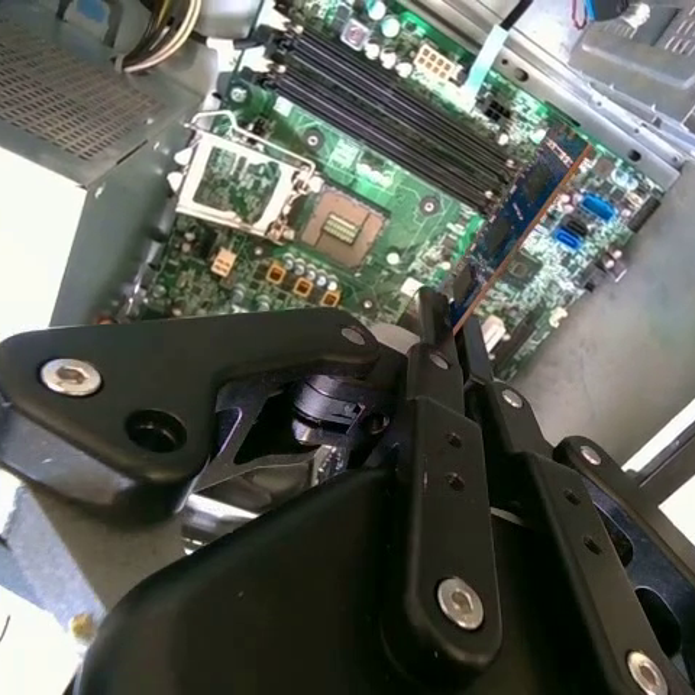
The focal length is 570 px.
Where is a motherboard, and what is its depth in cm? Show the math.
Pixel: (352, 170)
Opposite edges: (195, 136), (583, 293)
Size in the image = sqrt((583 - 195)^2 + (293 - 136)^2) = 419 px
Physical size: about 24.7 cm
Distance from the camera = focal length * physical size / size in the image = 570 * 24.7 / 419 = 33.6 cm
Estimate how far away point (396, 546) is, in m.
0.071
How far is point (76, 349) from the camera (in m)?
0.074
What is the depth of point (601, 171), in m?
0.329
